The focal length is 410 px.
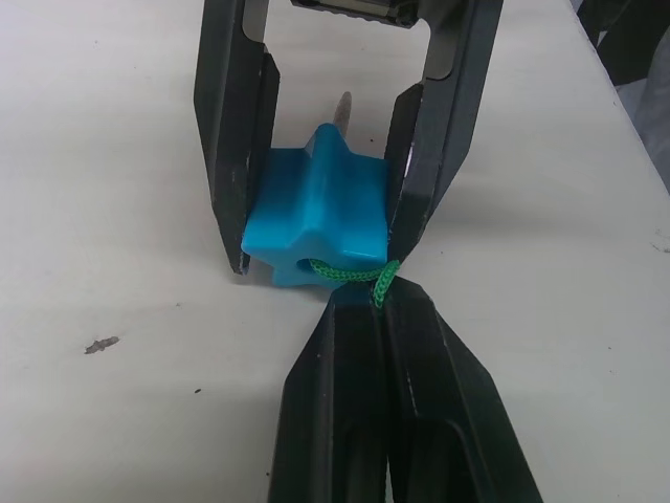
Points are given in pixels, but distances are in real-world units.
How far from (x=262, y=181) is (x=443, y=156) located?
4.0 centimetres

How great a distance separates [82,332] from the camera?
0.311 ft

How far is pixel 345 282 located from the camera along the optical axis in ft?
0.299

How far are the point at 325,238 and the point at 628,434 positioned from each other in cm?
8.0

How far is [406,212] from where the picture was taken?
8.9cm

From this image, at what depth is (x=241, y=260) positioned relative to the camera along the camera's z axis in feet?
0.313

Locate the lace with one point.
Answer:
(351, 274)

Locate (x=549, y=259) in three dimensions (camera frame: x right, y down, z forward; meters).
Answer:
(0.059, 0.002, 0.113)

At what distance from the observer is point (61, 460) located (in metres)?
0.081

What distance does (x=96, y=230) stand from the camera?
0.110 m

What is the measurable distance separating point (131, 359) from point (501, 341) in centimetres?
8.7

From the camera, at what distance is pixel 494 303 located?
0.105 m

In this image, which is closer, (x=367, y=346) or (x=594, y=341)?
(x=367, y=346)

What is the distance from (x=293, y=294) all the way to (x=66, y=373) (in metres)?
0.053

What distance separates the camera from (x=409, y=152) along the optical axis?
0.086m

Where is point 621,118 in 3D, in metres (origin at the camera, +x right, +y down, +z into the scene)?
(0.106, -0.049, 0.150)
